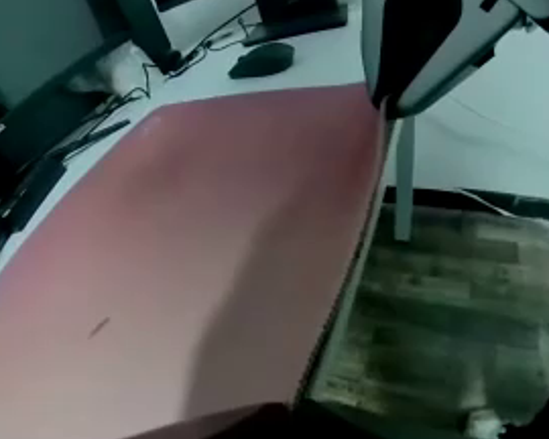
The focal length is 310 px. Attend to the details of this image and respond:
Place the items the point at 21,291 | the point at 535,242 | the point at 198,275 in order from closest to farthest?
the point at 198,275 < the point at 21,291 < the point at 535,242

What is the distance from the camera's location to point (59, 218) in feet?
1.046

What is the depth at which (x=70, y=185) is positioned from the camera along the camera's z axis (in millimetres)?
383

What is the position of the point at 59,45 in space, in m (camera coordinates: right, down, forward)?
(-0.329, -0.277, 0.396)

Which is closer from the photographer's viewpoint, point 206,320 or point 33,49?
point 206,320

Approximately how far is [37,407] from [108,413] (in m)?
0.068

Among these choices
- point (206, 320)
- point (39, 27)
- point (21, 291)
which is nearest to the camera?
point (206, 320)

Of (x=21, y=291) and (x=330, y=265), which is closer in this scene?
(x=330, y=265)

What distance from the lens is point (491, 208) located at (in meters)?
0.970

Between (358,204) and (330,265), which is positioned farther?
(358,204)

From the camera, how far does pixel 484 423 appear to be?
1.908ft

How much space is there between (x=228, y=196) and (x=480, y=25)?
20.3 cm

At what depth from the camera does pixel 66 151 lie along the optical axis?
0.443m

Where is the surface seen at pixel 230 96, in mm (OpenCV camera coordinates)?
(-58, -165, 399)

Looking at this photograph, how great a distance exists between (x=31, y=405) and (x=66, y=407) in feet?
0.125

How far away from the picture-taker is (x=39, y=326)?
205 mm

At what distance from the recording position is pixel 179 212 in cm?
25.0

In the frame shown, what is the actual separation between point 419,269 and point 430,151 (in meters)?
0.397

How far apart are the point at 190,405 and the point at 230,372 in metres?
0.027

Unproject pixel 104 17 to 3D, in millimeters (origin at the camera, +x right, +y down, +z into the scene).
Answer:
(-288, -352, 448)

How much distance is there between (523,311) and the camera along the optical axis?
2.433 feet

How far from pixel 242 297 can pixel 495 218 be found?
3.826ft

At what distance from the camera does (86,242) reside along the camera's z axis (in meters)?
0.264
